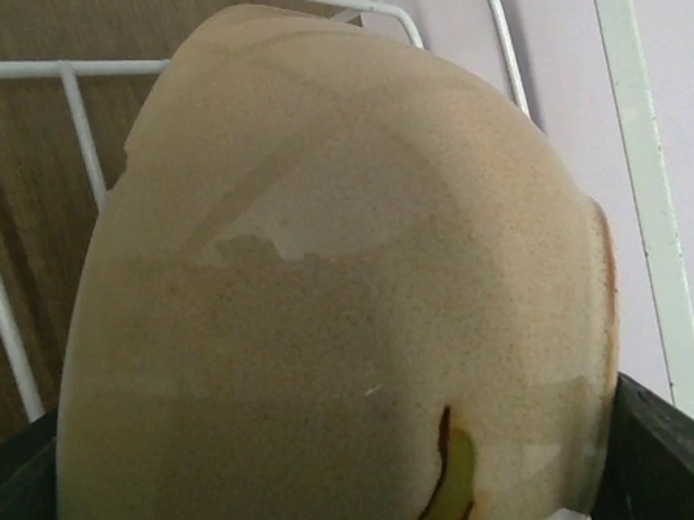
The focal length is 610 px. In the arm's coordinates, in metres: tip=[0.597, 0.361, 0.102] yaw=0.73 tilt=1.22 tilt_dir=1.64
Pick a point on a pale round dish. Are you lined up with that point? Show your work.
Pale round dish: pixel (343, 352)
Spot straight below the gripper: (361, 408)
Error right in the image: about -0.026 m
Error up in the image: about 0.005 m
Image right, in the arm's axes = (cos(yaw), sin(yaw)) = (cos(0.73), sin(0.73)) = (0.745, 0.667)
Image up, in the arm's axes = (-sin(yaw), cos(yaw)) = (-0.667, 0.745)
Move = error right * image right + error up * image up = -0.026 * (0.745, 0.667) + 0.005 * (-0.667, 0.745) = (-0.023, -0.014) m
Goal = tip + move = (0.597, 0.361) + (-0.023, -0.014) = (0.574, 0.347) m
Length of the move = sqrt((-0.023)^2 + (-0.014)^2) = 0.027 m
Lined up (within 0.02 m)? 0.027 >= 0.02, so no
